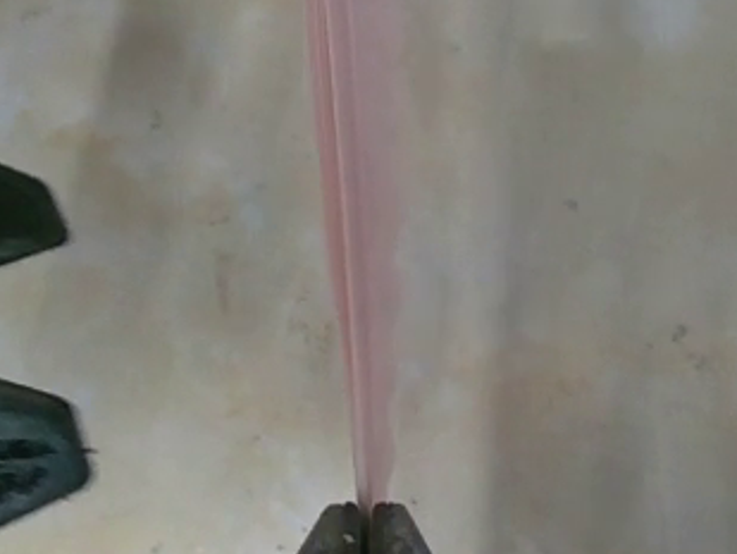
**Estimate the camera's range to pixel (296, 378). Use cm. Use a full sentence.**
From the viewpoint of this photo, pixel (296, 378) is 20.4 centimetres away.

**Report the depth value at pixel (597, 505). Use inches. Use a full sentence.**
Pixel (597, 505) has a depth from the camera of 6.8 inches.

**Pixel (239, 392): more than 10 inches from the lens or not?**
nope

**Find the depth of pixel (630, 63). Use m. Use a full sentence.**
Looking through the camera, pixel (630, 63) is about 0.173 metres away.

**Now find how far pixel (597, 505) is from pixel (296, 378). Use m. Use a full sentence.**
A string stretched from pixel (296, 378) to pixel (597, 505) would measure 0.064 metres.

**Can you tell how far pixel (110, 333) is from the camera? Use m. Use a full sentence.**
The range from the camera to pixel (110, 333) is 0.228 metres.

